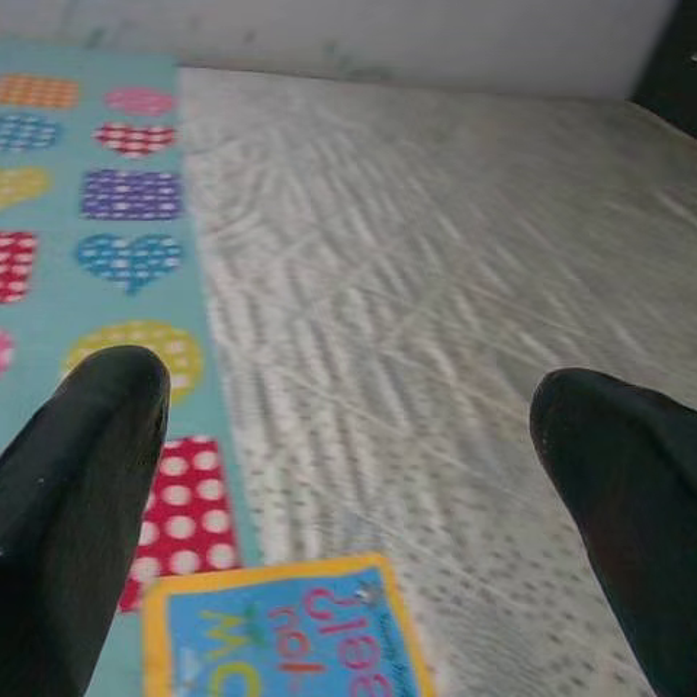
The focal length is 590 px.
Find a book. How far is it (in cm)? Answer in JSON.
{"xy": [308, 628], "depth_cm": 41.4}
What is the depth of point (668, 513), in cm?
7.0
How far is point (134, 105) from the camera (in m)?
1.050
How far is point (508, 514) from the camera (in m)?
0.518
